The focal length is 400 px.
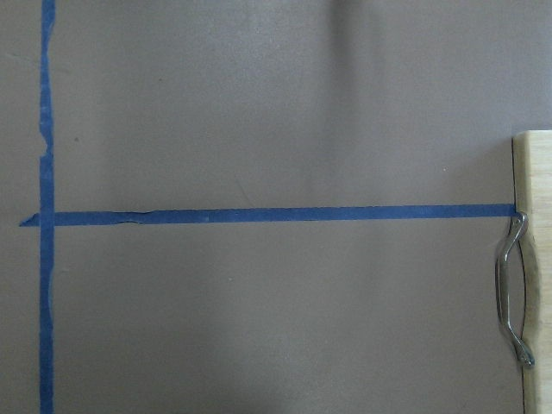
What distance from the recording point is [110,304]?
0.289m

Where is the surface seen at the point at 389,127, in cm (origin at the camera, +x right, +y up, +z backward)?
(8.7, 6.1, -31.0)

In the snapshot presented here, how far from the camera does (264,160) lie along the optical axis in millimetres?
301

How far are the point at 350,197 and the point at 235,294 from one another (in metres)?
0.114

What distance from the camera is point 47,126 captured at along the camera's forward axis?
0.947 ft

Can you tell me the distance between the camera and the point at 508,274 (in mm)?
313

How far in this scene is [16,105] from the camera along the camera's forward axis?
0.943 ft

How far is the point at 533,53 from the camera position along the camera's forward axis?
321 millimetres

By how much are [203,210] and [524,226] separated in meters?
0.244

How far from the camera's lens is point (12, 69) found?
11.33 inches

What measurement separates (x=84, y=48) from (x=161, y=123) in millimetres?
78

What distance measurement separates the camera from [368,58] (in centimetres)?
31.0

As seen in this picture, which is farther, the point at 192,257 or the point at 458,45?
the point at 458,45

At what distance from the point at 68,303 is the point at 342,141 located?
0.234 meters

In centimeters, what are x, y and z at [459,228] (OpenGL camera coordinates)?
(14.2, -1.8, -31.2)

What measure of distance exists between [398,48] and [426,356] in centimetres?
24.0

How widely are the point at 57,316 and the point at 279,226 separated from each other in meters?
0.173

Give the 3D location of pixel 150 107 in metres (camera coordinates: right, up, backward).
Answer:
(-0.094, 0.073, -0.295)

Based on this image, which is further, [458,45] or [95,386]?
[458,45]

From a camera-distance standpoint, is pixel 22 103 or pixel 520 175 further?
pixel 520 175

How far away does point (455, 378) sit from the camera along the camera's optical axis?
30.9 centimetres
